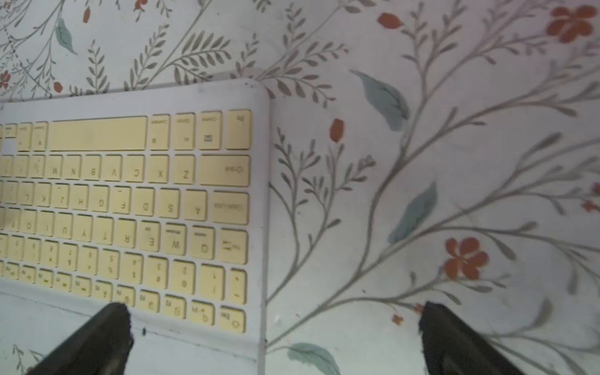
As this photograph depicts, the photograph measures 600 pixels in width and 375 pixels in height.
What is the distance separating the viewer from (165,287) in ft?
0.551

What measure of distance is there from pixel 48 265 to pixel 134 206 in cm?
8.0

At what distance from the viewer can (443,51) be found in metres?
0.127

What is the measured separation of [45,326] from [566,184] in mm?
285

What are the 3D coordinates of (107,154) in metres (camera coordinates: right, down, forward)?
(-0.121, -0.020, 0.181)

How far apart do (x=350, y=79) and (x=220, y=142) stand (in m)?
0.072

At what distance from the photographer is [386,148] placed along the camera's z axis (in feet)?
0.441

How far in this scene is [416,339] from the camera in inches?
5.23

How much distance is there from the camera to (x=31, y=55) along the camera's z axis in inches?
8.03

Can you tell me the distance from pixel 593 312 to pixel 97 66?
0.268m

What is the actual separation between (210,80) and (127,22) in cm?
7.7

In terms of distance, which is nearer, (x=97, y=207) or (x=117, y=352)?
(x=117, y=352)

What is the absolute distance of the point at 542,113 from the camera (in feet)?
0.389

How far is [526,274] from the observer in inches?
4.80

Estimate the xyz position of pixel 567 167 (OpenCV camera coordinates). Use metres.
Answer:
(0.096, -0.008, 0.117)

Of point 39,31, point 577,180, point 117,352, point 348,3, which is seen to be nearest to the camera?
point 117,352

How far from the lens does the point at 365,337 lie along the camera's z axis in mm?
139

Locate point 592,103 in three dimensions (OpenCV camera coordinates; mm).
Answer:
(104, -29, 114)

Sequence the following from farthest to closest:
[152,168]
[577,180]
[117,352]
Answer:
[152,168] → [577,180] → [117,352]

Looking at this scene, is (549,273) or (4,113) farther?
(4,113)

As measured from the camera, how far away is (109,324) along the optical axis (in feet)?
0.282

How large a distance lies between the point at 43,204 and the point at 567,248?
0.921ft
